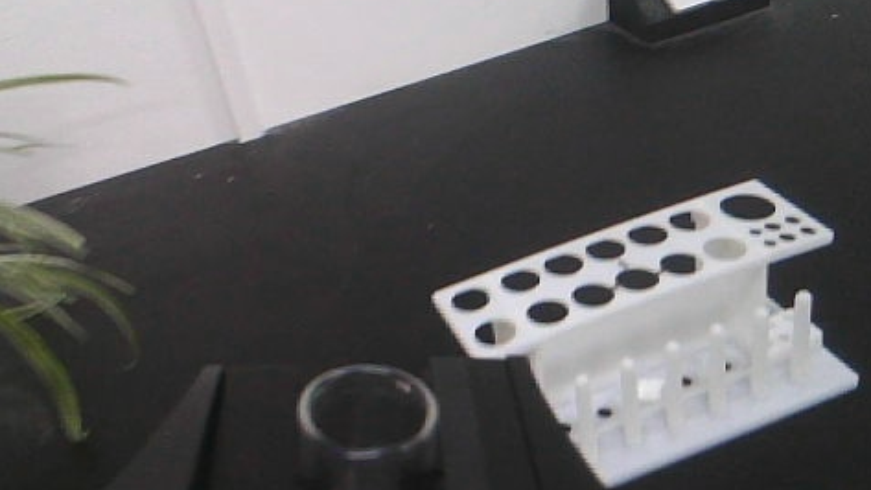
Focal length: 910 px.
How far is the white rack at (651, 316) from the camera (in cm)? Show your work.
Real span ≈ 13.5 cm
Opposite edges: (616, 225), (702, 449)
Span in the image = √((702 − 616)² + (449 − 225)²) = 240 px
Distance = focal length × real span / span in the image = 910 × 13.5 / 240 = 51.2 cm
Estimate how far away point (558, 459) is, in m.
0.099
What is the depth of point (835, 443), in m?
0.505
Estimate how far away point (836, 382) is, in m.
0.536
